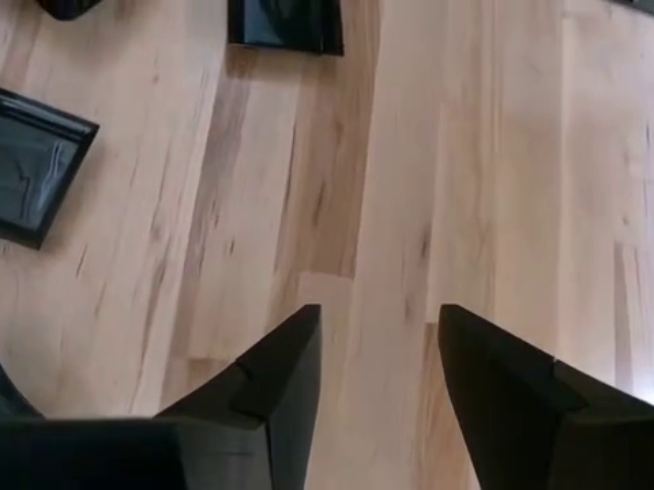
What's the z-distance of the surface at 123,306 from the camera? 211 mm, roughly.
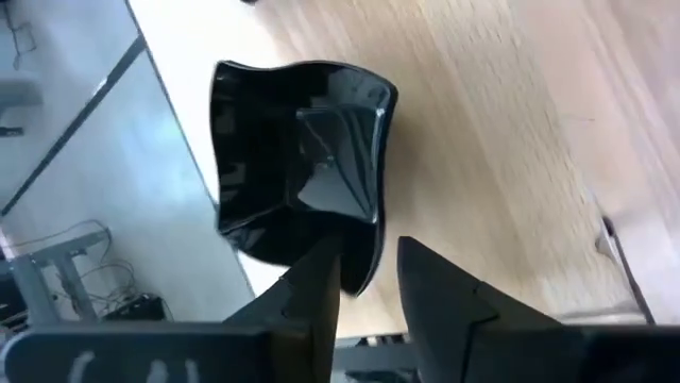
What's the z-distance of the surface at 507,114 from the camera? 127 mm, roughly.
